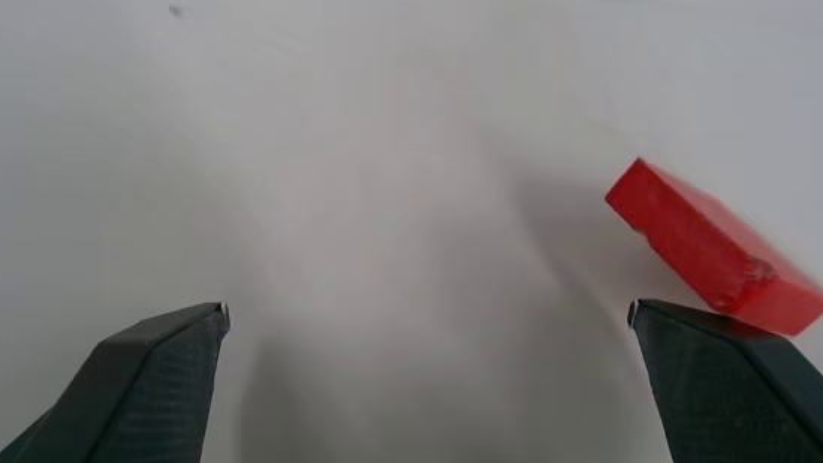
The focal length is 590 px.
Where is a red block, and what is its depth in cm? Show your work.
Location: (716, 244)
Edges: (621, 175), (805, 329)
Apparent span = √((805 − 621)² + (329 − 175)²) = 240 px
Actual span ≈ 3.9 cm
Distance = focal length × actual span / apparent span = 590 × 3.9 / 240 = 9.6 cm
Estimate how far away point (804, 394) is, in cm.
6.5
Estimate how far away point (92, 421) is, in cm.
6.1
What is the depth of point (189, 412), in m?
0.083
